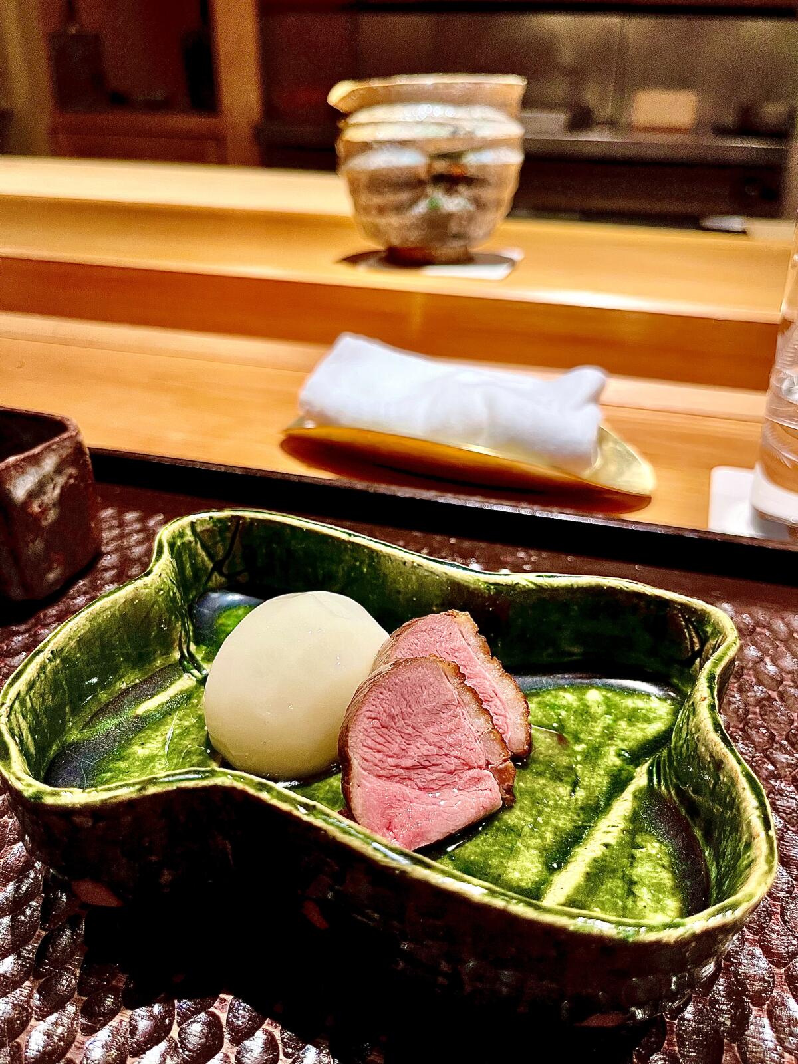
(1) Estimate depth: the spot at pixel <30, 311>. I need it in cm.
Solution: 73.9 centimeters
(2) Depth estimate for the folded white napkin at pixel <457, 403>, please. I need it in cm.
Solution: 53.1 centimeters
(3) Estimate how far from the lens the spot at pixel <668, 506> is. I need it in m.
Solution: 0.531 meters
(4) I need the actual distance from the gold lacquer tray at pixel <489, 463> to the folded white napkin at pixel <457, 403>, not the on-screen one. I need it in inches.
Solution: 1.2 inches
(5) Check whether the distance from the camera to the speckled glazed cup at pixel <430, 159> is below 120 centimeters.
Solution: yes
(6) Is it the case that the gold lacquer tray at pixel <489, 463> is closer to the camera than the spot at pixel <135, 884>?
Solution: no
